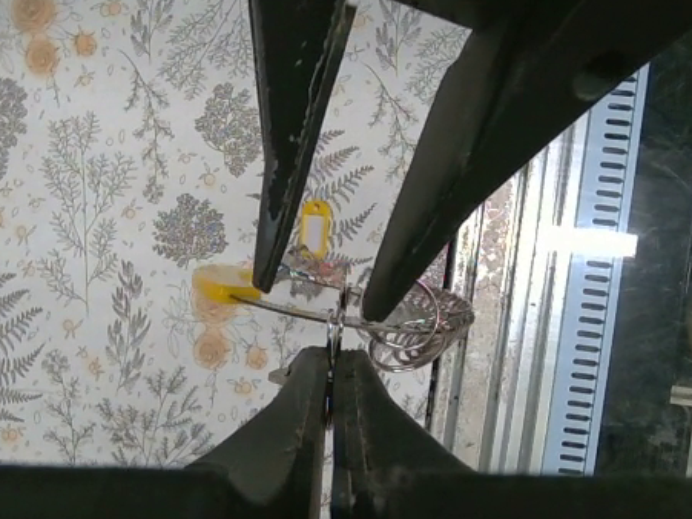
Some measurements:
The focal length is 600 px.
how far the spot at (424, 49) from the spot at (392, 129)
Answer in centimeters. Reply in plain English.
Answer:
The 3D distance between the spot at (424, 49) and the spot at (392, 129) comes to 6.8 cm.
How far back from the lens is the spot at (424, 49)? Answer in centimeters. Reply in plain English.
Answer:
The distance between the lens and the spot at (424, 49) is 47.8 cm.
Does the spot at (603, 194) sit beyond the 30 cm mark from the camera? Return a boolean.
Answer:
True
